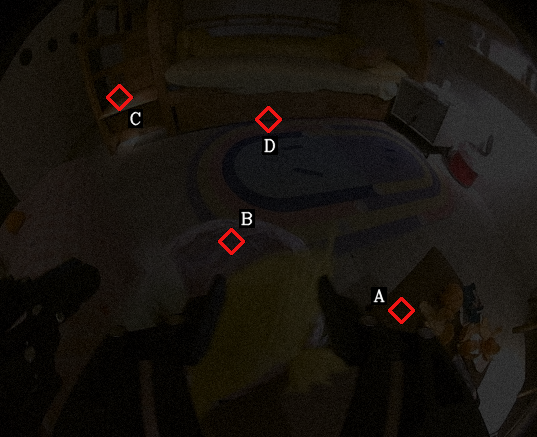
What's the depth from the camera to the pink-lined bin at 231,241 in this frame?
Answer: About 37.9cm
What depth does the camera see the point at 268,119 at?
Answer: About 114.6cm
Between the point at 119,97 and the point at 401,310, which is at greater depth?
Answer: The point at 119,97
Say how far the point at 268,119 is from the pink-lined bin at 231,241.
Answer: About 103.4cm
